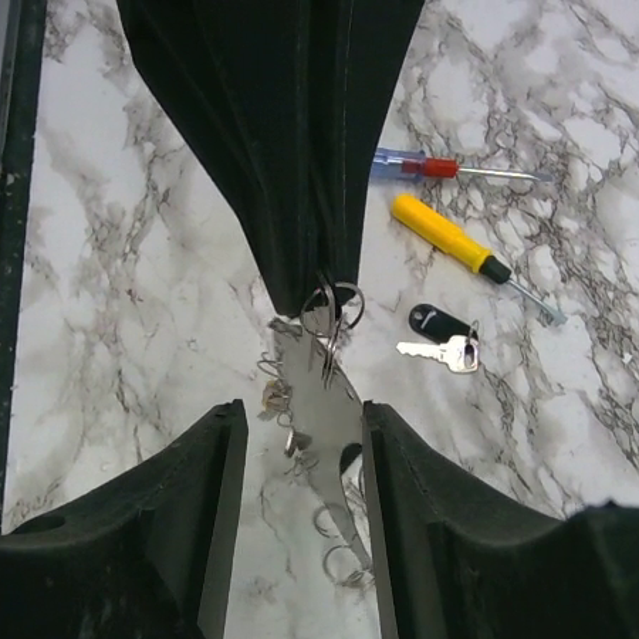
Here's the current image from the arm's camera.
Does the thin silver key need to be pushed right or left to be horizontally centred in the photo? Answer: Left
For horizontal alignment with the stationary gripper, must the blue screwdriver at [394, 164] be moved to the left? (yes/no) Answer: Yes
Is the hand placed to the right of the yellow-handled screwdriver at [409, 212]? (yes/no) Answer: No
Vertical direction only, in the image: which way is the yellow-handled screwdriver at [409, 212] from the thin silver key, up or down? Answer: Up
